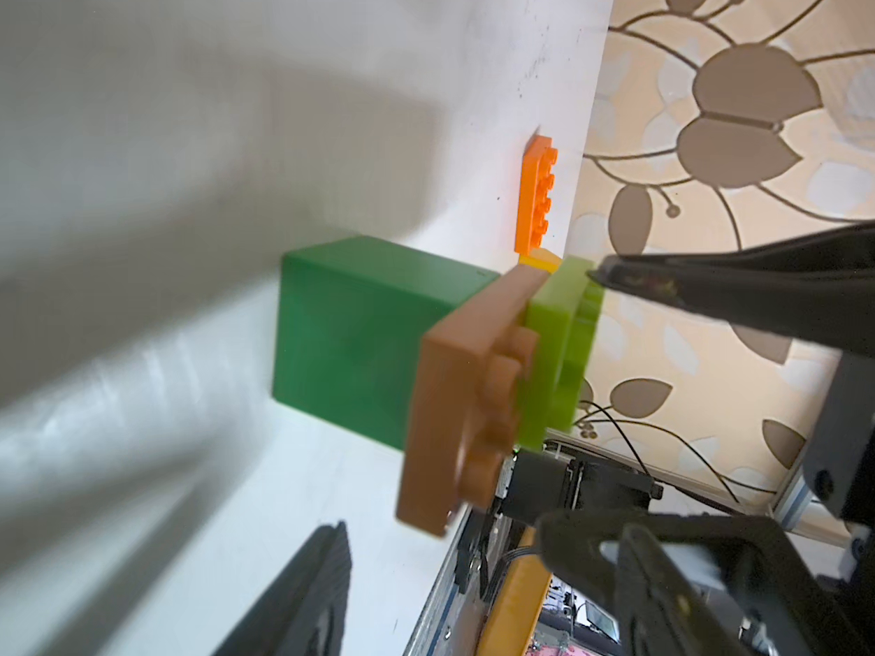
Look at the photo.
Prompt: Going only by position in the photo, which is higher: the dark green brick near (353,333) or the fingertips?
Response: The dark green brick near (353,333).

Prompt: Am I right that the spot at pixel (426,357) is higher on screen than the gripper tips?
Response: Yes.

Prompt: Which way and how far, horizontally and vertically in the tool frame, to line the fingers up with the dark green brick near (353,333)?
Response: Left 1.0 in / up 1.5 in.

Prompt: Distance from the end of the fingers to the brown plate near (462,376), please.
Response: 1.8 in.

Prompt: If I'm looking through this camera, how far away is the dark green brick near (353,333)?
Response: 3.7 in.

